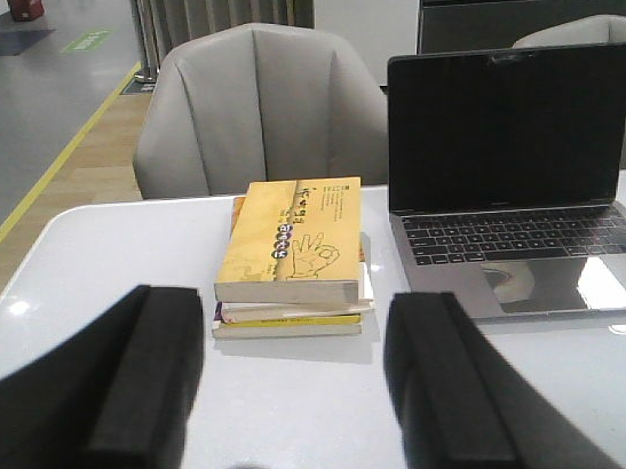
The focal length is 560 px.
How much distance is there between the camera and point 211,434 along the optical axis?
49.2cm

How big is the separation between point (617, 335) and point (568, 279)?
0.080 m

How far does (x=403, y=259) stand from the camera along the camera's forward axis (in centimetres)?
67.1

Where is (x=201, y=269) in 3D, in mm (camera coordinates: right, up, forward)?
(-135, -42, 685)

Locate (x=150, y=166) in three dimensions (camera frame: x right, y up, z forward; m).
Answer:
(-0.278, 0.116, 0.949)

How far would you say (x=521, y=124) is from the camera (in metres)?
0.713

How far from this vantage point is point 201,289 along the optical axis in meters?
0.654

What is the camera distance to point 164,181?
97.0cm

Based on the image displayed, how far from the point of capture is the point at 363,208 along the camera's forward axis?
0.787 m

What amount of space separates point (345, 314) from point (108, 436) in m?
0.510

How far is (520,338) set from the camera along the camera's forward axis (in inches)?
22.48

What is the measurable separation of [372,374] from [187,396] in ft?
1.502

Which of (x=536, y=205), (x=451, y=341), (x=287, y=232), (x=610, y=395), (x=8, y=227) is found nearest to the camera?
(x=451, y=341)

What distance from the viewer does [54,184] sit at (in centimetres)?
252.0

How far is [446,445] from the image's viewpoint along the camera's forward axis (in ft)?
0.247

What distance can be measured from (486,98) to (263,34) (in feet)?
1.659

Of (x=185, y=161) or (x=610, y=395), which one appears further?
(x=185, y=161)

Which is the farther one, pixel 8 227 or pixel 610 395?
pixel 8 227

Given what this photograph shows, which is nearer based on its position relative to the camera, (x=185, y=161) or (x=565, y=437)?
(x=565, y=437)

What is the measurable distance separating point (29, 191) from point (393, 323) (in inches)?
106.18

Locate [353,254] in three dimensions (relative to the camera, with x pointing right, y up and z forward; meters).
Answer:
(0.041, -0.020, 0.580)

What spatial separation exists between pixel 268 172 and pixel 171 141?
22.1cm

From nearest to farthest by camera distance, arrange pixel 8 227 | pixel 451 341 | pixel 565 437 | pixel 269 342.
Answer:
pixel 565 437 < pixel 451 341 < pixel 269 342 < pixel 8 227
